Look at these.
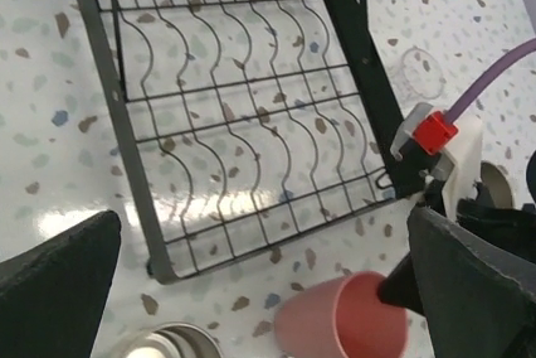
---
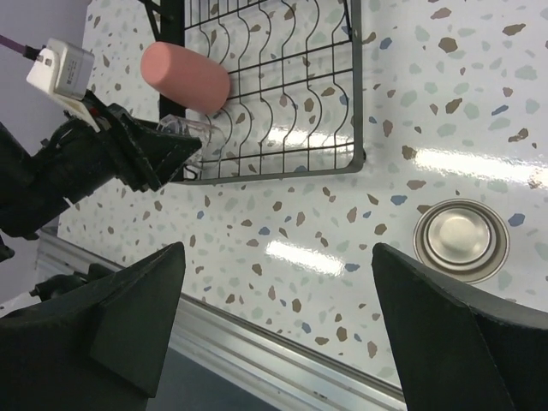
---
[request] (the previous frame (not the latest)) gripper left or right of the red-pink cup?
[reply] left
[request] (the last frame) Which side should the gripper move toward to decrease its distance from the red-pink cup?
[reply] left
